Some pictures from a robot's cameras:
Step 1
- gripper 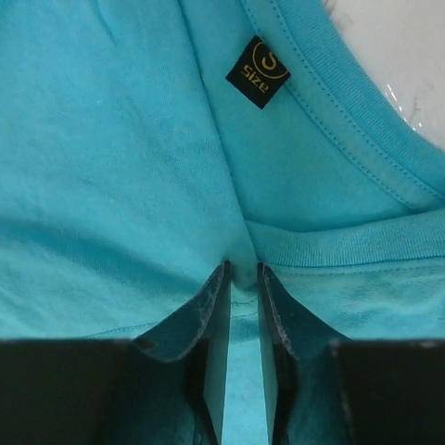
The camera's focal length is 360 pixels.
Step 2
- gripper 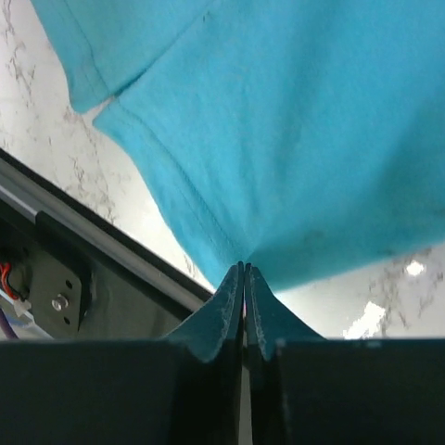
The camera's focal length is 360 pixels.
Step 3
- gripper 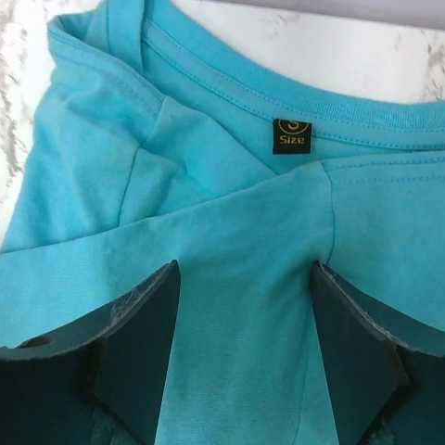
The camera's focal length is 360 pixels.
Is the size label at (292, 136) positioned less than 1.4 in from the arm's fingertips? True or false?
False.
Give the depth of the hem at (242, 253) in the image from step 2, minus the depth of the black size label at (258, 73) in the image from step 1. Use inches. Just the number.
1.7
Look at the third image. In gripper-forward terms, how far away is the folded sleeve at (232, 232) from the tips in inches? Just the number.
0.6
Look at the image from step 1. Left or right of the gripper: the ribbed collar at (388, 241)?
right
